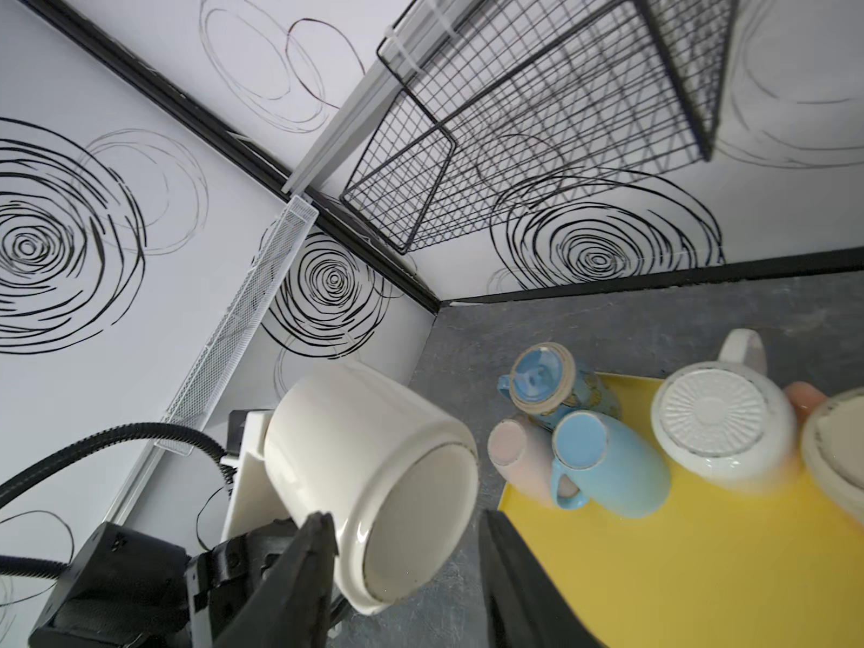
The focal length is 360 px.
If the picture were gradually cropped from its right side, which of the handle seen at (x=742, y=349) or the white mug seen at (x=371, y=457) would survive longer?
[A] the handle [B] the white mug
[B] the white mug
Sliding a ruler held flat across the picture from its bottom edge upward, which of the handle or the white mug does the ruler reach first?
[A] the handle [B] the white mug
[B] the white mug
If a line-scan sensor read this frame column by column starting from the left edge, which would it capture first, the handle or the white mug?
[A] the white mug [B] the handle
[A] the white mug
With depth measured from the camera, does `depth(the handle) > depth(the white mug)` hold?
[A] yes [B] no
[A] yes
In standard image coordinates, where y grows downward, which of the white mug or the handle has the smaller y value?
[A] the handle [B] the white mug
[A] the handle
